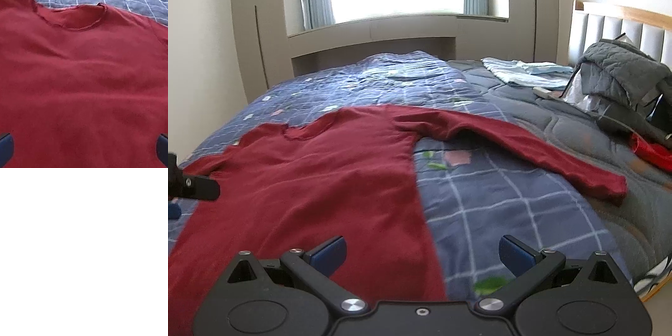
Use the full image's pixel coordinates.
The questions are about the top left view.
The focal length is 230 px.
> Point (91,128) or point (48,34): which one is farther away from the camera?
point (48,34)
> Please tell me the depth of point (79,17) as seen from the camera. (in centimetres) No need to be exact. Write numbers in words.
forty-four centimetres
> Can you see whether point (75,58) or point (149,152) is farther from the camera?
point (75,58)
